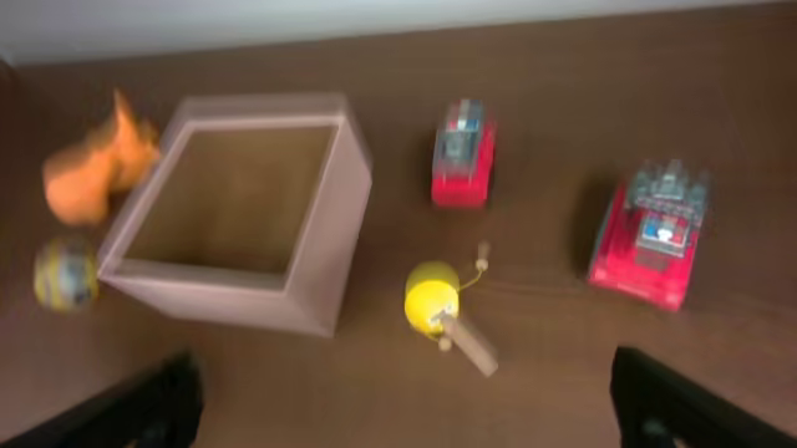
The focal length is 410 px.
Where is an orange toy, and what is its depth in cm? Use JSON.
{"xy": [101, 167], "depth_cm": 50.0}
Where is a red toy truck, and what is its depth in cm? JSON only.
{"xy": [466, 135], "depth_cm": 37.5}
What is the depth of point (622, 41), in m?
0.513
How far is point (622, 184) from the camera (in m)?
0.401
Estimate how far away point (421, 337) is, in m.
0.360
